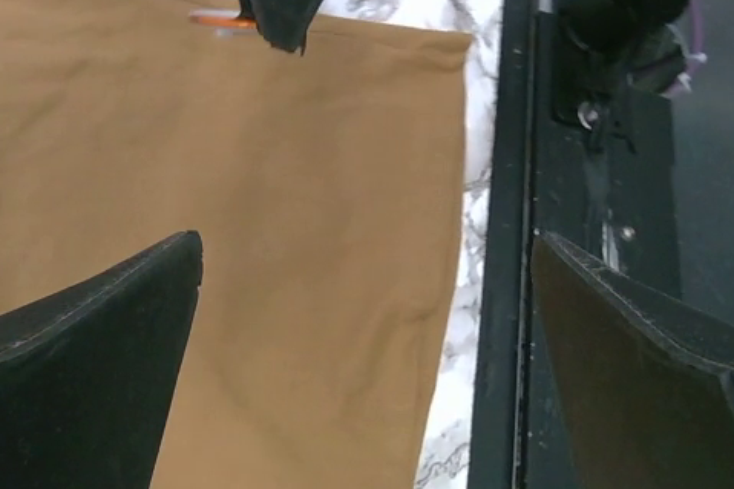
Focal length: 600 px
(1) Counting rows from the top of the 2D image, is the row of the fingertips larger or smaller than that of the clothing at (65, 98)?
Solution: larger
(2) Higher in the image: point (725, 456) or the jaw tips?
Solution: the jaw tips
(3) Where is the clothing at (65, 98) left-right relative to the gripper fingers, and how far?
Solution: left 19.8 centimetres
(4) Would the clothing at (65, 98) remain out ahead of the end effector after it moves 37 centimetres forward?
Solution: no
